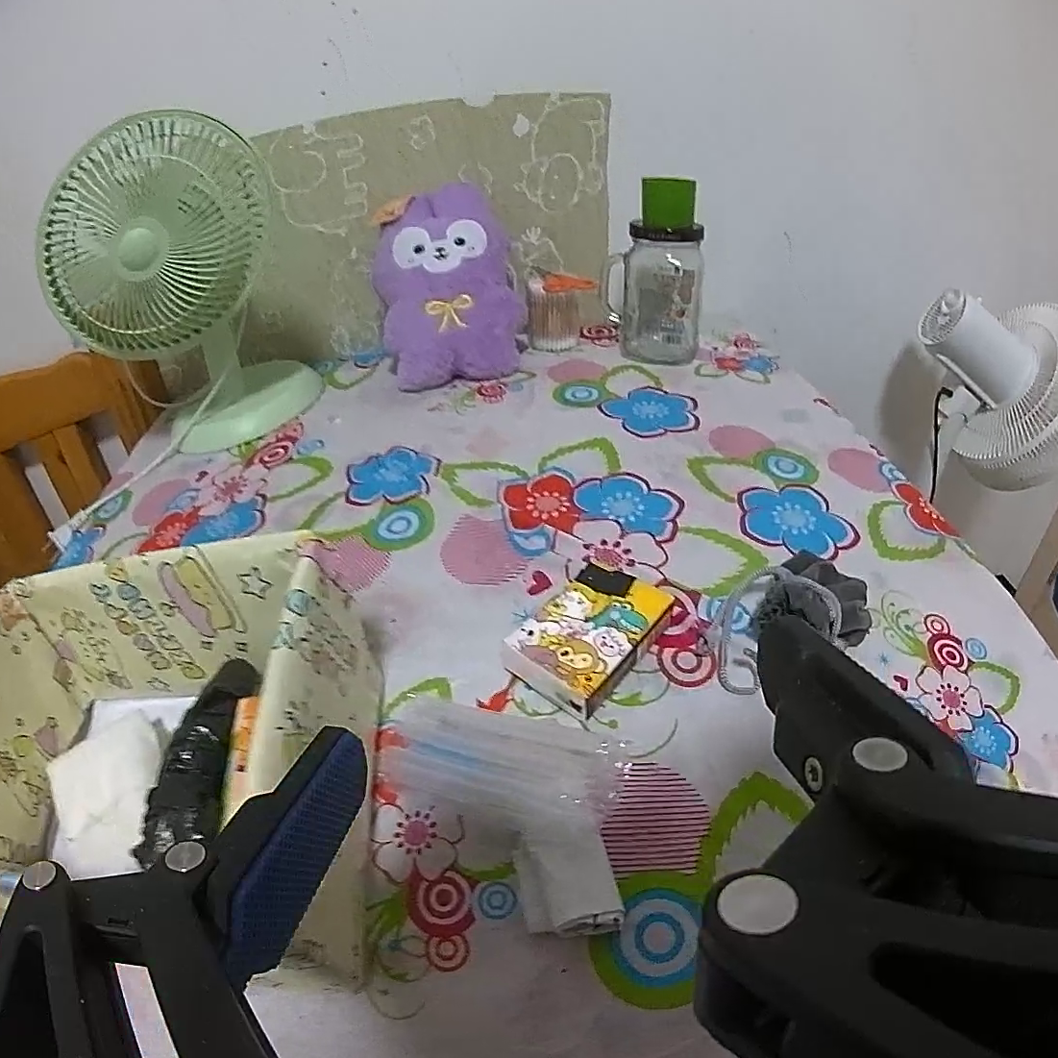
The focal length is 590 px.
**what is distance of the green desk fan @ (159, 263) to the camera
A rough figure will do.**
The green desk fan @ (159, 263) sits about 0.31 metres away.

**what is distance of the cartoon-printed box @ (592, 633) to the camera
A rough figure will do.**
The cartoon-printed box @ (592, 633) sits about 0.27 metres away.

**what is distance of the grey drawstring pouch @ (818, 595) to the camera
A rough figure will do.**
The grey drawstring pouch @ (818, 595) sits about 0.27 metres away.

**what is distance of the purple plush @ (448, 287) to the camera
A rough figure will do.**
The purple plush @ (448, 287) sits about 0.49 metres away.

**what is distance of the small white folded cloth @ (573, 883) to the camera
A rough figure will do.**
The small white folded cloth @ (573, 883) sits about 0.19 metres away.

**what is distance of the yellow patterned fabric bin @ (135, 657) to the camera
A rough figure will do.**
The yellow patterned fabric bin @ (135, 657) sits about 0.22 metres away.

